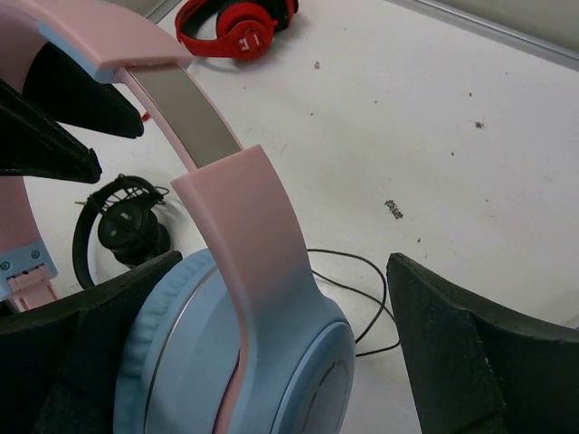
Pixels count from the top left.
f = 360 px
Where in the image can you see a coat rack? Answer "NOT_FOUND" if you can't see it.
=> NOT_FOUND
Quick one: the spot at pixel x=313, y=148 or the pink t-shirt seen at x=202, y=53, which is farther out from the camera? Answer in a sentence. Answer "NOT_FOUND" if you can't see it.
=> NOT_FOUND
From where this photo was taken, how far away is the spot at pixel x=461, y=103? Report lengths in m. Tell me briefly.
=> Somewhere near 0.488m.
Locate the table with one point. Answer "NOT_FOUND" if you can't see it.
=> x=357, y=271
